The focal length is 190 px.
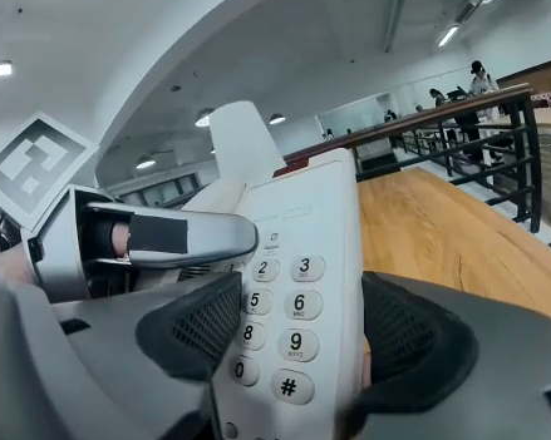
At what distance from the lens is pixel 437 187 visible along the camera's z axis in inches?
17.65

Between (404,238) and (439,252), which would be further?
(404,238)

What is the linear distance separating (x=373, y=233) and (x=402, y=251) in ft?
0.33

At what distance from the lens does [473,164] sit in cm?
133.0

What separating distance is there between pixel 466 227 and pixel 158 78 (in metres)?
2.35

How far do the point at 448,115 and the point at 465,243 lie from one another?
823mm

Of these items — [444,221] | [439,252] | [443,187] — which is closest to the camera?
[439,252]

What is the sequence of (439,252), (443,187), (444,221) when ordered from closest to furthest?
(439,252) < (444,221) < (443,187)

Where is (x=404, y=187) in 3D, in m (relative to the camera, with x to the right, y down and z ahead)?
(0.448, -0.099, 0.560)

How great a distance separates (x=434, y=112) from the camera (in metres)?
0.62

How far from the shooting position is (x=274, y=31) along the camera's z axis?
255.5 centimetres

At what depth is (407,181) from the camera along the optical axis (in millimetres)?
598

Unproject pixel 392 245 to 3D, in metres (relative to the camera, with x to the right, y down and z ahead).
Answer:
(0.228, 0.058, 0.338)

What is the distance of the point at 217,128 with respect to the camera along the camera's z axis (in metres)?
0.37

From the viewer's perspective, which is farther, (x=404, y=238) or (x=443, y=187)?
(x=443, y=187)

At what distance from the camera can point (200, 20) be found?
87.8cm

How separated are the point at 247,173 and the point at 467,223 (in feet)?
1.47

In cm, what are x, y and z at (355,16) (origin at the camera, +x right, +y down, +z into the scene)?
(156.0, -412.4, 226.9)

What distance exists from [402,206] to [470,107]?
2.476ft

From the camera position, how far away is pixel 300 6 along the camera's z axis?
195.8 centimetres

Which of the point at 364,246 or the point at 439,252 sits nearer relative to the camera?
the point at 439,252

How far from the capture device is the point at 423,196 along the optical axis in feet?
1.46

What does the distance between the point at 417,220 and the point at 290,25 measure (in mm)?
4211
